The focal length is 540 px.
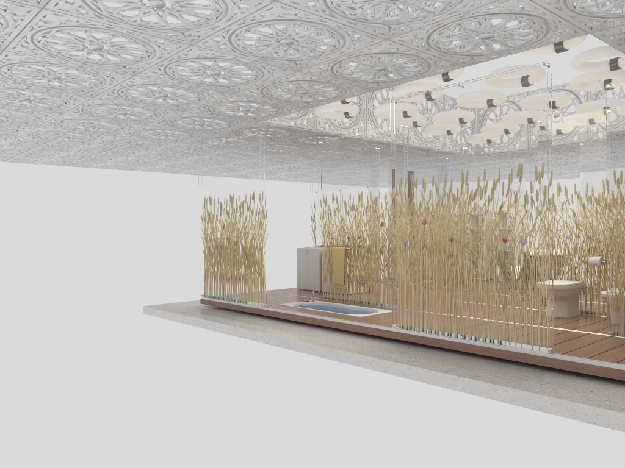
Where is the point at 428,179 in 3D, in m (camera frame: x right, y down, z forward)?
(1.23, -0.58, 5.77)

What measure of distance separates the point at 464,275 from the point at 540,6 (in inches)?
100

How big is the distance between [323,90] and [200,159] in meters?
3.56

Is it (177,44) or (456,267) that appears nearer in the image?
(177,44)

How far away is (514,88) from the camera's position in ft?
16.5

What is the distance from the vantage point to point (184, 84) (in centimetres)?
610

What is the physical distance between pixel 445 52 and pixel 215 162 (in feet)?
15.8

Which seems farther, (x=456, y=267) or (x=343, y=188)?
(x=343, y=188)

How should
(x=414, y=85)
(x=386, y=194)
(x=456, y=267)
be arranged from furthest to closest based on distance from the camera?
(x=386, y=194), (x=414, y=85), (x=456, y=267)

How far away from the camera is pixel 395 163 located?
20.0 feet

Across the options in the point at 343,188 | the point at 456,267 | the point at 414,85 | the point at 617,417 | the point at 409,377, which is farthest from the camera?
the point at 343,188

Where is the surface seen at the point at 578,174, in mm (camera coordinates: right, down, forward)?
(3451, -773, 7027)

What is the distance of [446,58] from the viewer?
5.27m

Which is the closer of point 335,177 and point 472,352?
point 472,352

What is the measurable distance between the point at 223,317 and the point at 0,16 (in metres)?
5.09

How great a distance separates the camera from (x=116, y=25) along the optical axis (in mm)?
4358

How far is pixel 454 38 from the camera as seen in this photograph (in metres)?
4.75

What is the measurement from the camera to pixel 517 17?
427 centimetres

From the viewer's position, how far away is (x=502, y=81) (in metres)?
5.11

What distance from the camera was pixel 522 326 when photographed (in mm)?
5000

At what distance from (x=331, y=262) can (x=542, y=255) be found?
4244 mm

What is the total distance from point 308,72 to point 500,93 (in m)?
1.94

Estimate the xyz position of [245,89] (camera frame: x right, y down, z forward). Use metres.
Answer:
(-0.79, -1.70, 6.33)
